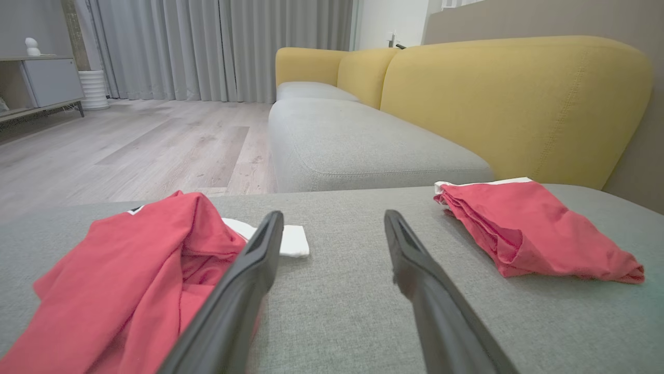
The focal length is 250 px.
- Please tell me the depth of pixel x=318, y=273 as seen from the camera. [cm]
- Roughly 22.1 cm
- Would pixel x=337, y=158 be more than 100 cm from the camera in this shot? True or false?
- False
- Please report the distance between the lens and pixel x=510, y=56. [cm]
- Roughly 70.6 cm
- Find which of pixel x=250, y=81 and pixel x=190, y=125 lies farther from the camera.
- Pixel x=250, y=81
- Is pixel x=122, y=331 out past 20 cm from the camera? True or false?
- False
